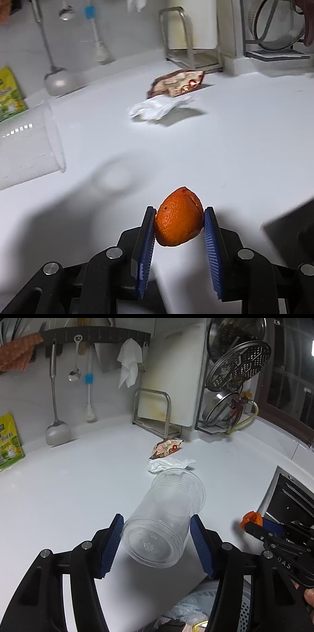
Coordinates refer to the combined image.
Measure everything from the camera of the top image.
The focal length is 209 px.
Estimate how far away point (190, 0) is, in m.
0.331
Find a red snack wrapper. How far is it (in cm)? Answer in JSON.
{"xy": [177, 86], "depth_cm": 37.4}
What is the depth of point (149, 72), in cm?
53.0
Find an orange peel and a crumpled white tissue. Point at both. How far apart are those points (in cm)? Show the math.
Orange peel: pixel (178, 222), depth: about 10.6 cm
Crumpled white tissue: pixel (158, 108), depth: about 30.3 cm
Offset across the image: about 12.0 cm
Depth offset = 30.3 - 10.6 = 19.7 cm
Total distance = sqrt(offset across the image^2 + depth offset^2) = sqrt(12.0^2 + 19.7^2) = 23.1 cm
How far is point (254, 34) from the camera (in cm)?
33.7
